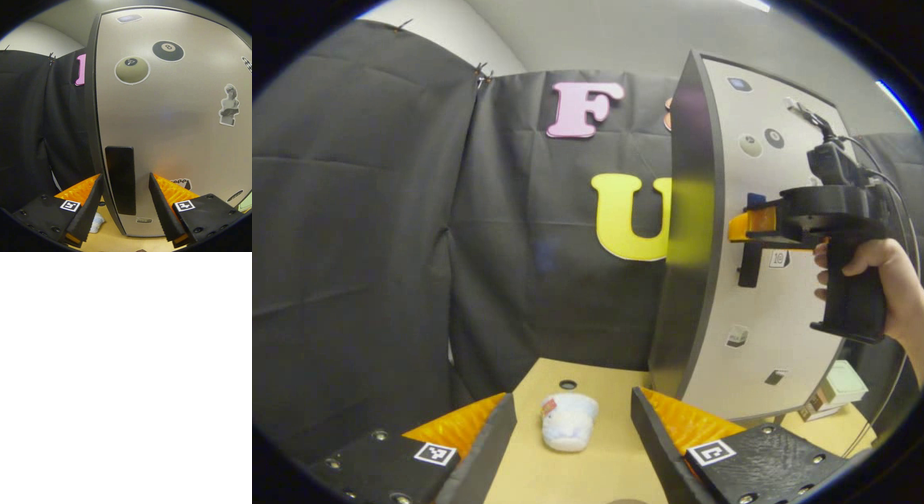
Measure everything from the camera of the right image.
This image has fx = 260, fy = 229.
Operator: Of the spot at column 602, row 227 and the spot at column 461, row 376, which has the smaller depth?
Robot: spot at column 602, row 227
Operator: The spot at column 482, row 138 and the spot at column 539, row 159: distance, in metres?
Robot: 0.292
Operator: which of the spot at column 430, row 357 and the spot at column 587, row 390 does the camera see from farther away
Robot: spot at column 430, row 357
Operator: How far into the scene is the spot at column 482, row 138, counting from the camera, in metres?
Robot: 0.935
